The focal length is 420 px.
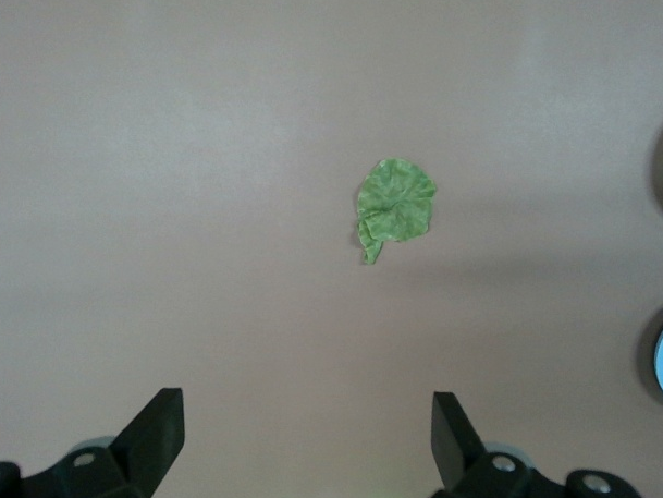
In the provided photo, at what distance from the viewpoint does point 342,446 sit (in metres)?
0.667

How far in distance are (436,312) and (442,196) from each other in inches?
6.66

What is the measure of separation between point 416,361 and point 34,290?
1.942ft

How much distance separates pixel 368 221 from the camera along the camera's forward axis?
58.6 centimetres

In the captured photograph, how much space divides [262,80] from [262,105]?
0.107ft

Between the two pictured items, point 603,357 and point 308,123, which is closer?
point 308,123

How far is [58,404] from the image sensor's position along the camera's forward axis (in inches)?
26.60

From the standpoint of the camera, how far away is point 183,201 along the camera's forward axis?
60.7 centimetres

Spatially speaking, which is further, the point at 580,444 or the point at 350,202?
the point at 580,444

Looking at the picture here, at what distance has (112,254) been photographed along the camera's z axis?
2.054 ft

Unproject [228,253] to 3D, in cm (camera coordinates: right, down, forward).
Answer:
(-15.1, 0.6, 61.8)

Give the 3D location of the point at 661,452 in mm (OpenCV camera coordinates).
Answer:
(514, 317, 645)

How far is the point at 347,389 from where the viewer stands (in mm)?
649

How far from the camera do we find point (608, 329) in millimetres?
614

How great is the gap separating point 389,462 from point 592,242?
45.5 centimetres

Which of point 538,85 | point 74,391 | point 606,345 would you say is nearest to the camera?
point 538,85

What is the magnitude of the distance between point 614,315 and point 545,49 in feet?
1.274

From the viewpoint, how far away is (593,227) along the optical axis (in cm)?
58.8

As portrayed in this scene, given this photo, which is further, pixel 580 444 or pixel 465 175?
pixel 580 444

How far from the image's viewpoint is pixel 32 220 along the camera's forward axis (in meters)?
0.622

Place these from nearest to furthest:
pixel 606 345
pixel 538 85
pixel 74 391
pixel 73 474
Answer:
1. pixel 73 474
2. pixel 538 85
3. pixel 606 345
4. pixel 74 391

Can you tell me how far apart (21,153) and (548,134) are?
740 millimetres

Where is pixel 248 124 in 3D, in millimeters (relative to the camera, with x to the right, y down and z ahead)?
(-114, -171, 584)
